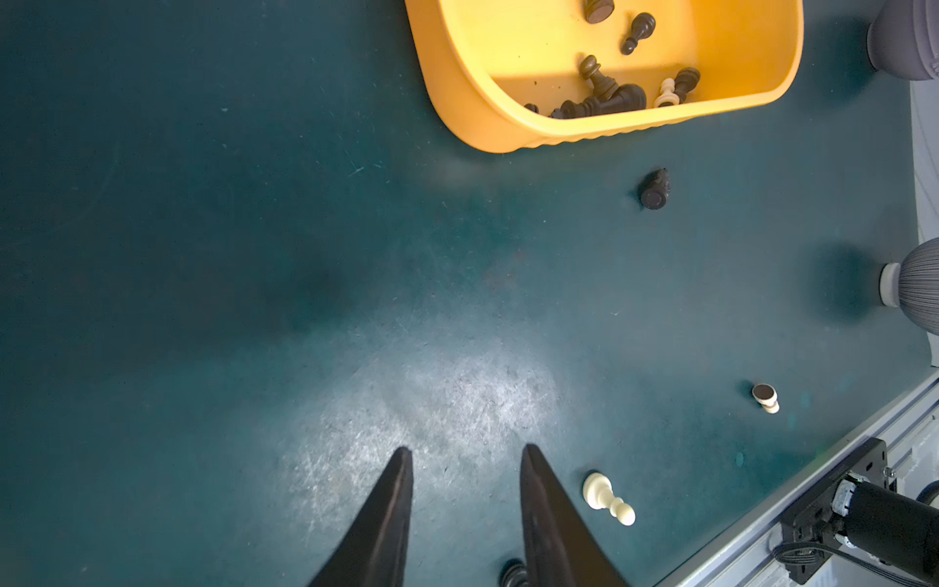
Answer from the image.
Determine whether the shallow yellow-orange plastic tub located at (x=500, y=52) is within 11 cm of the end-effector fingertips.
no
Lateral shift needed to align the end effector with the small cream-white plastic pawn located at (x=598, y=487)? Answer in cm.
9.0 cm to the right
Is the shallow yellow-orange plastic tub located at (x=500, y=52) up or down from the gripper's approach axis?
up
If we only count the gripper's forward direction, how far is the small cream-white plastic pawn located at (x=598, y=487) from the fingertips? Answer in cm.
roughly 8.0 cm
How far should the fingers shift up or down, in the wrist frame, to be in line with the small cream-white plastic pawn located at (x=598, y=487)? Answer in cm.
12.8 cm down
